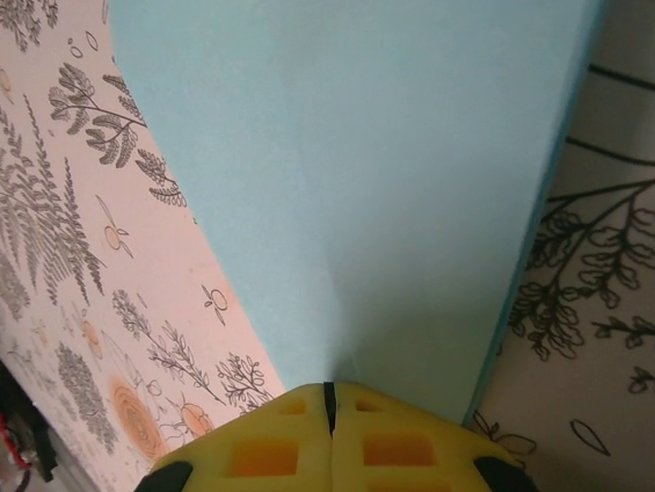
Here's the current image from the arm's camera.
is the light-blue paper at x=358, y=154 closer than 0.04 m to the camera
Yes or no?
no

Tell me the distance from the camera to point x=468, y=275. No need to be exact.
0.06 m

Depth reading at point x=240, y=74? No need to be exact.
0.08 m

Depth check: is point x=535, y=397 in front of point x=92, y=325 from the camera's point of view? Yes or no?
yes

I'm wondering how far the light-blue paper at x=358, y=154 is from point x=240, y=74. No need to be exact.
0.03 m

From where this photo was taken, how far away is point x=279, y=163? No need to be exact.
0.08 m

I want to know how far point x=330, y=232 is from the camera. No need to be exact.
0.08 m

